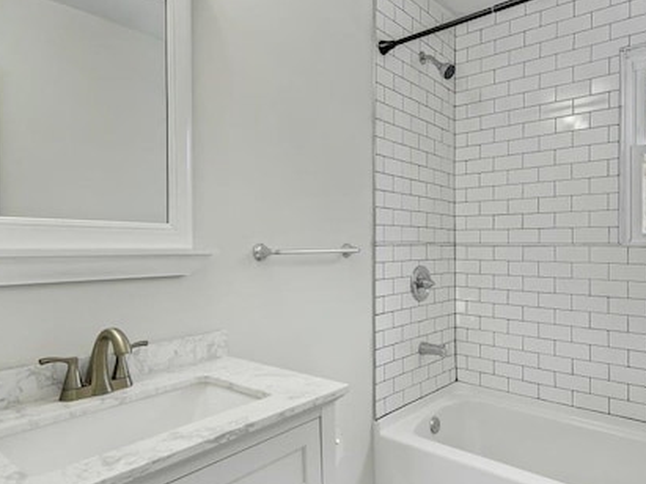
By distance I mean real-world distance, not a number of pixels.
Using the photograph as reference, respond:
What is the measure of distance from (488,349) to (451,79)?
1.65 meters

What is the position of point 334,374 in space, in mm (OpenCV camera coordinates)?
(53, 583, 2069)

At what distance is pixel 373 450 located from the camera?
2.27 meters

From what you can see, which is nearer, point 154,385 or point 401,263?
point 154,385

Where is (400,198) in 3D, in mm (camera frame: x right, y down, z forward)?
(404, -221, 2442)

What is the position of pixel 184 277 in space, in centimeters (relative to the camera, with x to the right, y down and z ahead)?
(-43, 11, 153)

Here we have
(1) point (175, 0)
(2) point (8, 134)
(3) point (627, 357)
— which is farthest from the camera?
(3) point (627, 357)

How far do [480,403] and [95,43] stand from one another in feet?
8.22

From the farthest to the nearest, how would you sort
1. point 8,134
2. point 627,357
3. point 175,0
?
point 627,357 → point 175,0 → point 8,134

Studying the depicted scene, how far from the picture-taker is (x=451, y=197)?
2868mm

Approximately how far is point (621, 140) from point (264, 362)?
2012 mm

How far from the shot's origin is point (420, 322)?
8.47 ft

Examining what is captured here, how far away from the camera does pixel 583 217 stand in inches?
94.1

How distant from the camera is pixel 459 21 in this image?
211cm

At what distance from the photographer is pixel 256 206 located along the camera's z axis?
175 cm

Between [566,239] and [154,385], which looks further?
[566,239]

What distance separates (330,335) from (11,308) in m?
1.19

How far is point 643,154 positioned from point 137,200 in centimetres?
229

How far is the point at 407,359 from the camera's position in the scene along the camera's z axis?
249 cm

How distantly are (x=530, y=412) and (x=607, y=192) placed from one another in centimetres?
124

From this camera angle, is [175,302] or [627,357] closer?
[175,302]

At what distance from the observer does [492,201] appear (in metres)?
2.74

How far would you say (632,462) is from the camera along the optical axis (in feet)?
7.03
